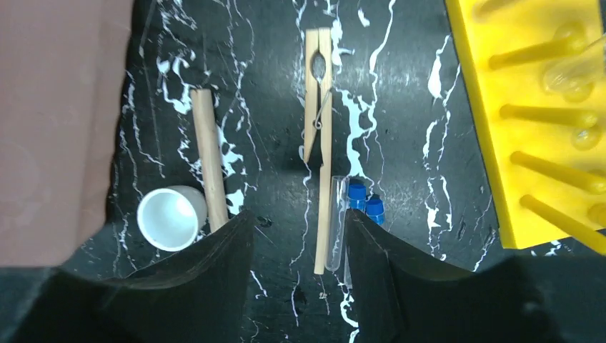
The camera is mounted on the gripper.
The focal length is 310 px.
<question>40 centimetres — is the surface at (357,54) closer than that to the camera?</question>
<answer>Yes</answer>
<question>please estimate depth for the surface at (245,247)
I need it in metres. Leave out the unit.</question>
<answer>0.125</answer>
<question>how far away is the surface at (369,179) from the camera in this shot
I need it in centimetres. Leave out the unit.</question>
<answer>30.8</answer>
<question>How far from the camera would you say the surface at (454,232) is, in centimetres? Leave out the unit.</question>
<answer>30.5</answer>
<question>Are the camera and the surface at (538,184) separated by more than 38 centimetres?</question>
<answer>No</answer>
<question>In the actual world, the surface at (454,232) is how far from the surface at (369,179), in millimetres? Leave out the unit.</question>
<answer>99</answer>
